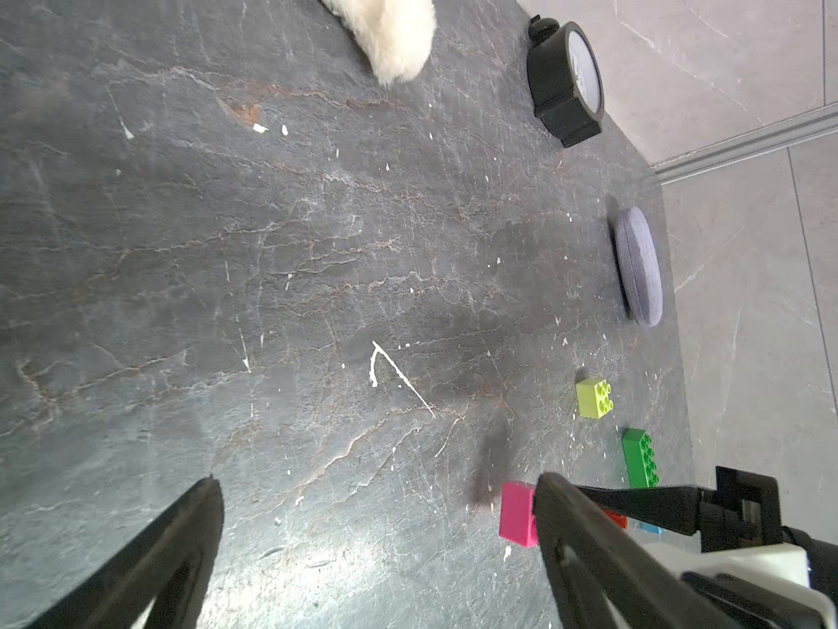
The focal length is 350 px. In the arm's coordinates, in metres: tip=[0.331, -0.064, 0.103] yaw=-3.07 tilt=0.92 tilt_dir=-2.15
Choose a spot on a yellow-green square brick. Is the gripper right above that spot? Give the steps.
Yellow-green square brick: at (594, 396)
Where the gripper would land: (261, 452)
Gap right in the image ≈ 0.339 m
Gap up in the image ≈ 0.016 m
Image right, in the arm's axes = (cos(yaw), sin(yaw)) = (cos(-3.07), sin(-3.07)) = (-0.997, -0.072)
Image up, in the arm's axes = (-sin(yaw), cos(yaw)) = (0.072, -0.997)
Move = gap right × image right + gap up × image up = 0.339 × (-0.997, -0.072) + 0.016 × (0.072, -0.997) = (-0.337, -0.040) m
Target = tip + move = (0.331, -0.064) + (-0.337, -0.040) = (-0.006, -0.104) m
Length of the move = √((-0.337)² + (-0.040)²) = 0.339 m
Lined up (within 0.02 m)? 0.339 ≥ 0.02, so no
